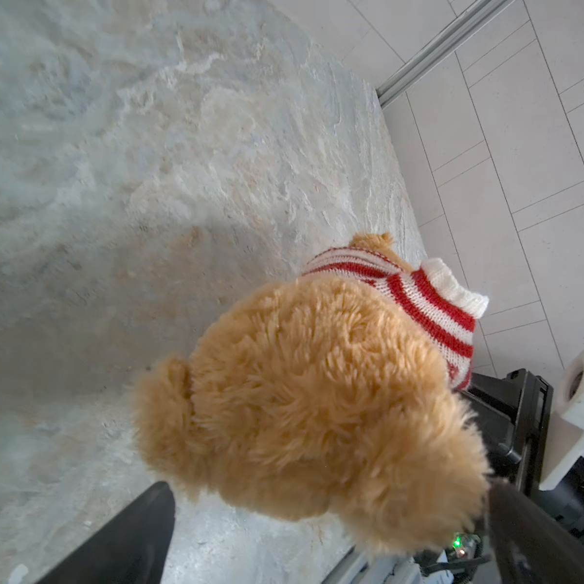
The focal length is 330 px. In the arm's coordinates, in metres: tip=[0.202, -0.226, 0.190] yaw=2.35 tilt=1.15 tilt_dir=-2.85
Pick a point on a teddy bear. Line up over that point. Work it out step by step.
Teddy bear: at (310, 416)
Spot straight below the gripper: (313, 499)
Error right in the picture ≈ -0.009 m
Error up in the picture ≈ 0.020 m
Picture right, in the arm's axes = (cos(yaw), sin(yaw)) = (cos(2.35), sin(2.35)) = (-0.703, 0.711)
Picture up, in the arm's axes = (-sin(yaw), cos(yaw)) = (-0.711, -0.703)
Move = error right * picture right + error up * picture up = -0.009 * (-0.703, 0.711) + 0.020 * (-0.711, -0.703) = (-0.008, -0.020) m
Target = tip + move = (0.202, -0.226) + (-0.008, -0.020) = (0.194, -0.246) m
Length of the move = sqrt((-0.008)^2 + (-0.020)^2) = 0.022 m
Lined up before the move (within 0.02 m)? 0.022 >= 0.02, so no
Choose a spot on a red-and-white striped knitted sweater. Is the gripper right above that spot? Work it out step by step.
Red-and-white striped knitted sweater: at (447, 309)
Spot straight below the gripper: (313, 499)
Error right in the picture ≈ 0.090 m
Error up in the picture ≈ 0.087 m
Picture right, in the arm's axes = (cos(yaw), sin(yaw)) = (cos(2.35), sin(2.35)) = (-0.703, 0.711)
Picture up, in the arm's axes = (-sin(yaw), cos(yaw)) = (-0.711, -0.703)
Move = error right * picture right + error up * picture up = 0.090 * (-0.703, 0.711) + 0.087 * (-0.711, -0.703) = (-0.125, 0.003) m
Target = tip + move = (0.202, -0.226) + (-0.125, 0.003) = (0.077, -0.223) m
Length of the move = sqrt((-0.125)^2 + 0.003^2) = 0.125 m
Lined up (within 0.02 m)? 0.125 >= 0.02, so no
